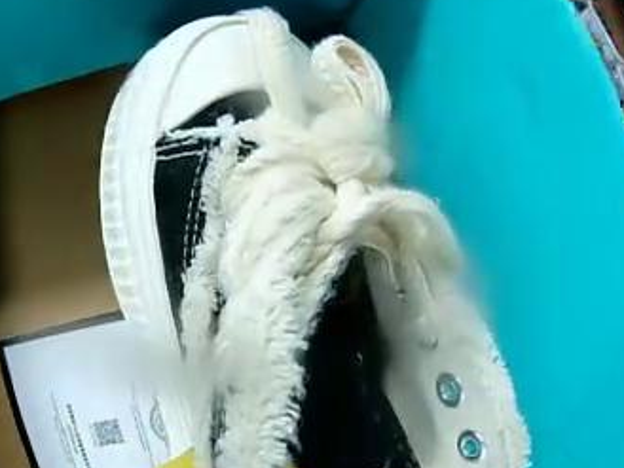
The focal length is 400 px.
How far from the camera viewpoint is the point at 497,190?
0.142 m

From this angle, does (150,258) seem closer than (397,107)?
Yes

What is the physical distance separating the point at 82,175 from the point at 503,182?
0.632 ft

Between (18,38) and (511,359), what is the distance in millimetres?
253

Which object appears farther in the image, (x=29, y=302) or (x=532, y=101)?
(x=29, y=302)

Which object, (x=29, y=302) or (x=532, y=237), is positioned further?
(x=29, y=302)

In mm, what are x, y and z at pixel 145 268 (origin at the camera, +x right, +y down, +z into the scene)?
(-44, 8, 99)

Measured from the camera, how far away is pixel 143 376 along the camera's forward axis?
176 millimetres

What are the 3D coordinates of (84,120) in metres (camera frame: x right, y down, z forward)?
(-0.117, -0.066, 0.184)

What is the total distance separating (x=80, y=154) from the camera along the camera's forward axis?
181 mm

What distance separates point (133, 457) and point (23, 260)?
0.119m

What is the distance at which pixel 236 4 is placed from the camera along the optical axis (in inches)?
6.99

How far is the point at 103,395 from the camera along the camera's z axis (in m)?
0.168

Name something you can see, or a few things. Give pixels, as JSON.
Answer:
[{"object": "black shoe", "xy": [319, 360]}]

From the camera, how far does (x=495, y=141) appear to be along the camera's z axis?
0.452 ft

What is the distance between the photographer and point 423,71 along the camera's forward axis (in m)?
0.164

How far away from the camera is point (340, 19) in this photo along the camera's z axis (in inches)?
8.38

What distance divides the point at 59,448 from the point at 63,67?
0.674 ft
